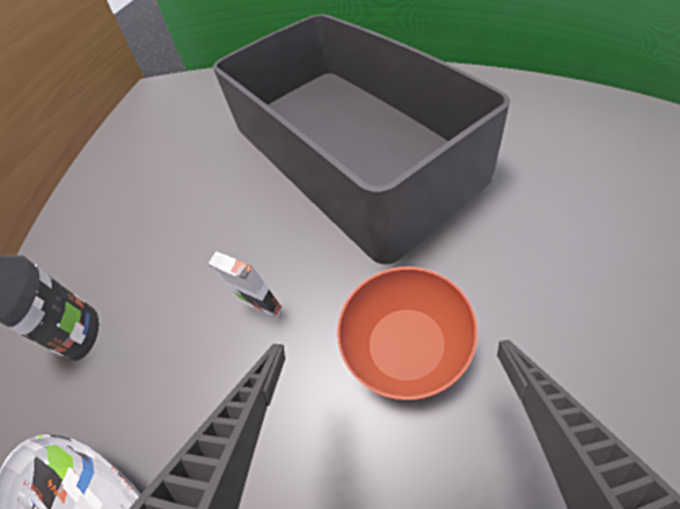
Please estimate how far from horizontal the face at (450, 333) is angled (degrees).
About 50°
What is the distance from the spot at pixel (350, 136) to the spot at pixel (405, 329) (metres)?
About 0.208 metres
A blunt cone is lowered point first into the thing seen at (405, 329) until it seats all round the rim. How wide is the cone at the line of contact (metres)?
About 0.084 metres
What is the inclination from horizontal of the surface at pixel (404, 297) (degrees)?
About 53°
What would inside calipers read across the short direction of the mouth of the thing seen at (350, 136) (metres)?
About 0.137 metres
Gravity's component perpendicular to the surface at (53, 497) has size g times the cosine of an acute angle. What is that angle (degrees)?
About 0°
